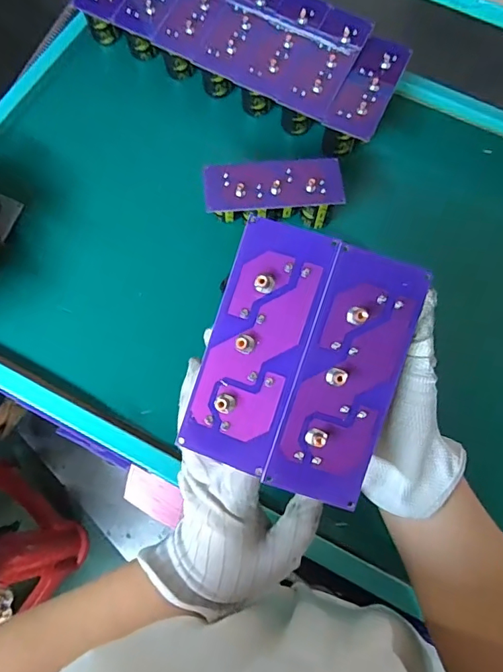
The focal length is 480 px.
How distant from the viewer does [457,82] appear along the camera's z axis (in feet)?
4.73

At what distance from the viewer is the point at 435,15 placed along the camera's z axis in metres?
1.36

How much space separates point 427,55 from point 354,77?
1.13 metres

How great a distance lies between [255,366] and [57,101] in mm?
480

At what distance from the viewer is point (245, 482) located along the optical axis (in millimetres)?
281

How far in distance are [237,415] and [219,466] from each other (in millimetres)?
44

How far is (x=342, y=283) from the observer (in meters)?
0.26

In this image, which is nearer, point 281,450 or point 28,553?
point 281,450

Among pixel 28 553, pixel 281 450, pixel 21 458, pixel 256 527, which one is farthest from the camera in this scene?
pixel 21 458

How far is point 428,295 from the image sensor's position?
0.874 feet

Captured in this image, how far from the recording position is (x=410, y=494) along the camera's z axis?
0.30m

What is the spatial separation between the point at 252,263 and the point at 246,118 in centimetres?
40.0

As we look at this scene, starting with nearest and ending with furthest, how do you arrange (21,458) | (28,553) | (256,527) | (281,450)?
(281,450) < (256,527) < (28,553) < (21,458)

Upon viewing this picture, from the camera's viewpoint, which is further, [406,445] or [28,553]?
[28,553]

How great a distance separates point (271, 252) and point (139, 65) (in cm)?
45.8

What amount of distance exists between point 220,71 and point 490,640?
57.0cm

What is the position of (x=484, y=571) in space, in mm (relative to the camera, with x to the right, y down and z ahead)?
(136, 137, 280)

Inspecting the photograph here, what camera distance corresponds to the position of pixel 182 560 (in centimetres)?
30.9

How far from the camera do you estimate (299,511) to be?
29.3 cm

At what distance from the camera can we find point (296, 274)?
0.27m

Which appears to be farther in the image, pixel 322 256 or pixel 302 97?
pixel 302 97

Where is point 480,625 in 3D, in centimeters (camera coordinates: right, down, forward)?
(13.2, 16.7, 27.7)

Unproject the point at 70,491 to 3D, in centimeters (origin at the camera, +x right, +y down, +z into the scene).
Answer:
(-49.7, 42.6, 131.8)
